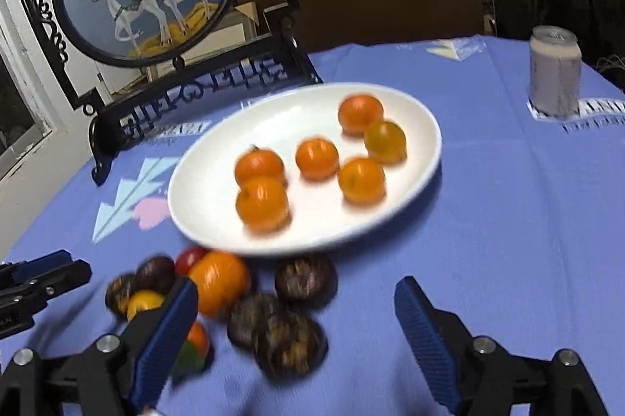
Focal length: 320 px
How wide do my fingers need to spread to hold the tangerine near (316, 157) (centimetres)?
3.7 cm

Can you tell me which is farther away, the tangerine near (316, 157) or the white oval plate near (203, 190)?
the white oval plate

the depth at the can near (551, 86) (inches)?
9.6 in

